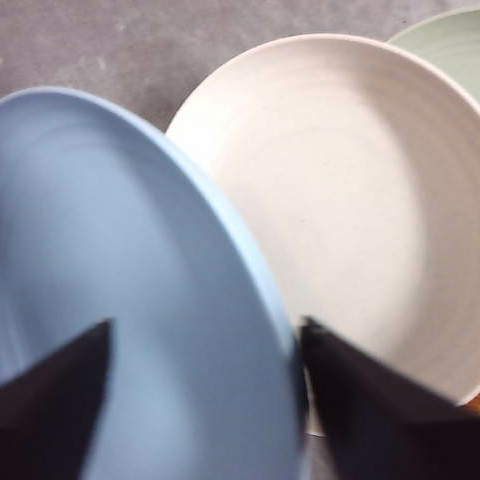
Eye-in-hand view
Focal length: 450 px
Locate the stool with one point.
I can't answer that: there isn't a stool in the photo.
Point to a blue plate.
(110, 290)
